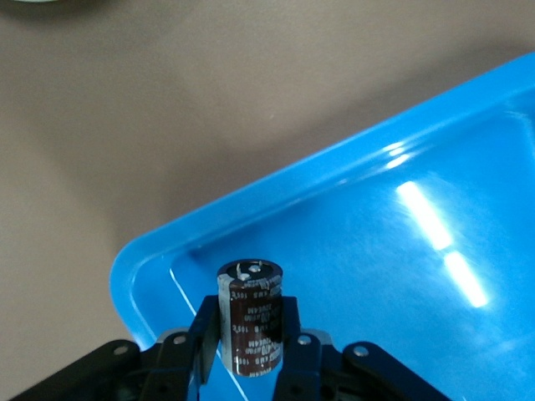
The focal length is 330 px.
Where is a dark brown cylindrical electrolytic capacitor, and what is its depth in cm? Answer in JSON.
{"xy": [249, 283], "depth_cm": 13.8}
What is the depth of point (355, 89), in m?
0.17
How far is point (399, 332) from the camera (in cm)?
19.7
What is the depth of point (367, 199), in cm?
17.6
